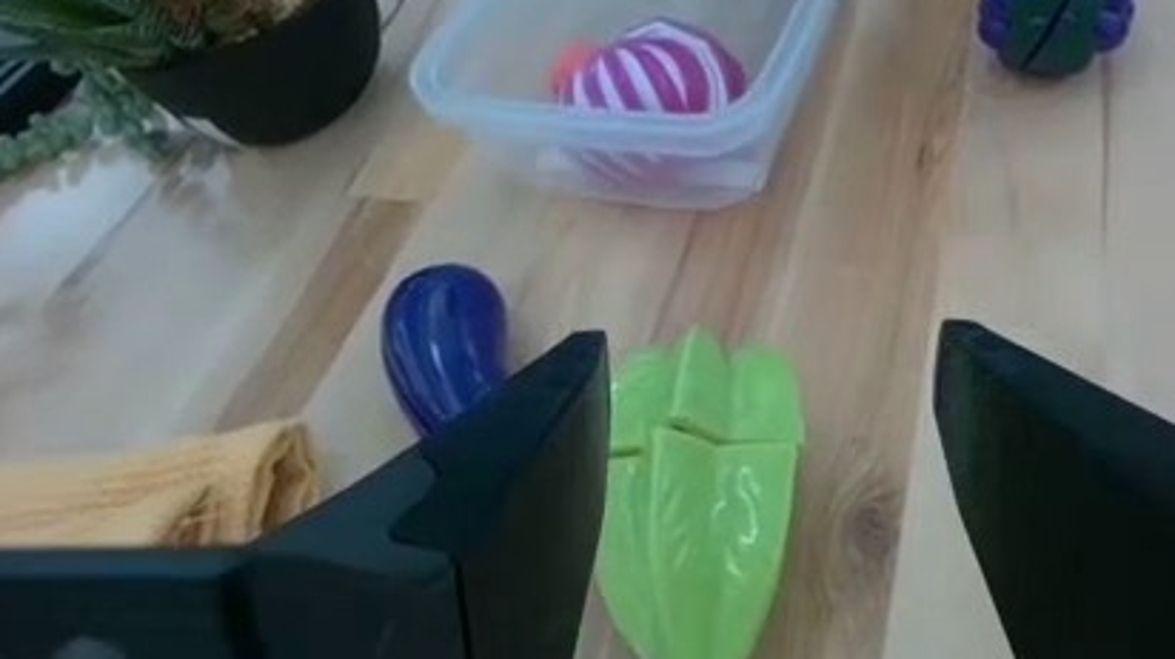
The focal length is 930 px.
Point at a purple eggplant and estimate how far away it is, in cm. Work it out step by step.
Position in the image: (446, 338)
Edges: (386, 372), (506, 312)
Apparent span = √((506 - 386)² + (372 - 312)²) = 134 px
Real span ≈ 3.6 cm
Depth = focal length · real span / apparent span = 930 · 3.6 / 134 = 25.0 cm
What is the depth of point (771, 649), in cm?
20.4
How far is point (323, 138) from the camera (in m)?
0.370
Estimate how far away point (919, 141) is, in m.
0.304
